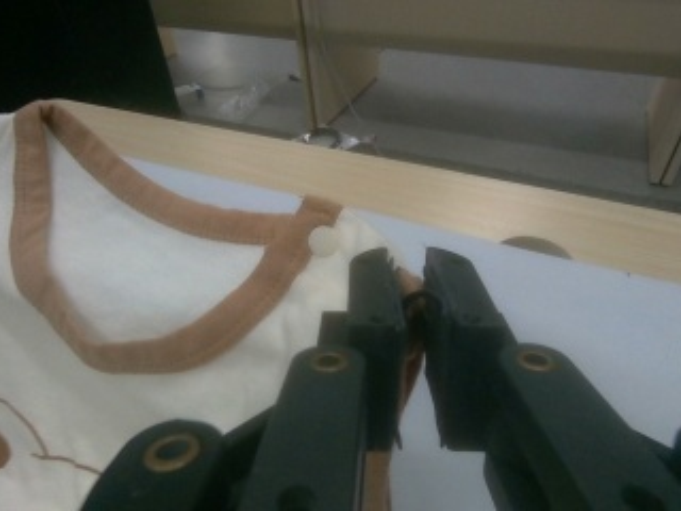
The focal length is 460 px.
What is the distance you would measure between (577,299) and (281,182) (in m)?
0.232

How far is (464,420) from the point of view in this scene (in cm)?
7.7

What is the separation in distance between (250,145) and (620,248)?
0.305 metres

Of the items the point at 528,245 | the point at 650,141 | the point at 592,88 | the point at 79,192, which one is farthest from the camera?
the point at 592,88

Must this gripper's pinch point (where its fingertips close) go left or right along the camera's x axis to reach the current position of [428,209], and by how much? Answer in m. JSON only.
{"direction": "right", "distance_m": 0.048}

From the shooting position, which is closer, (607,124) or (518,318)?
(518,318)

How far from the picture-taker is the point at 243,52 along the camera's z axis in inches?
103.84

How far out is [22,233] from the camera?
0.175m

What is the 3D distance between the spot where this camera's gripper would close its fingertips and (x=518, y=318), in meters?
0.135

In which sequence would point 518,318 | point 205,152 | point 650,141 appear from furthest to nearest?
point 650,141, point 205,152, point 518,318

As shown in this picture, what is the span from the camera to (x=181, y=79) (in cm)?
236.4

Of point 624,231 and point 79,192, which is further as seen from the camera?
point 624,231

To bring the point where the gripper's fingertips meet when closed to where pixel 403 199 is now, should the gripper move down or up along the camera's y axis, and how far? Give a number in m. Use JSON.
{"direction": "up", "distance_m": 0.048}

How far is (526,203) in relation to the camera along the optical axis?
0.326 m

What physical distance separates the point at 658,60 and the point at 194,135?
1.358m

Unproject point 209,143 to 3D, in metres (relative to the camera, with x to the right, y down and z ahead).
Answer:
(-0.118, -0.102, 0.427)

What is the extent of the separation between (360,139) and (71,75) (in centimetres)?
99.6

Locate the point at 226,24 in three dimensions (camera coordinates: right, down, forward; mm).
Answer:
(-413, -844, 1708)

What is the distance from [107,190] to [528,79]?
7.500 feet

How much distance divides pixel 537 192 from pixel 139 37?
3.763 ft

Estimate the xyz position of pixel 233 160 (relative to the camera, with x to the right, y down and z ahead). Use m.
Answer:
(-0.091, -0.081, 0.400)

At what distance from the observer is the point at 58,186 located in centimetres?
17.9

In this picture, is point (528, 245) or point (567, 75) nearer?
point (528, 245)

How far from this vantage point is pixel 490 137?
5.674 ft

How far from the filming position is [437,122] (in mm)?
1848

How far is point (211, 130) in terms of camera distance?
44.7cm

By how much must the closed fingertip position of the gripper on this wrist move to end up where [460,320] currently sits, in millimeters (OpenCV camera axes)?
(5, 4, -36)
